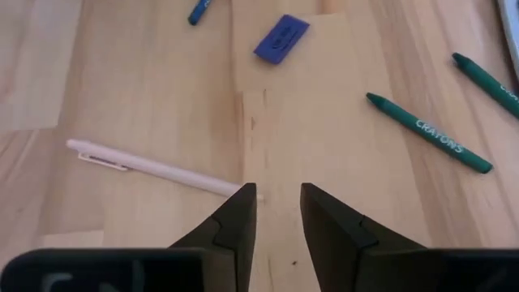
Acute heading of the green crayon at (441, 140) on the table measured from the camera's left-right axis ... 40°
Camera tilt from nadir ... 20°
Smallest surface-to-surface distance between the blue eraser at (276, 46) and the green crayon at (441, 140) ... 2.6 inches
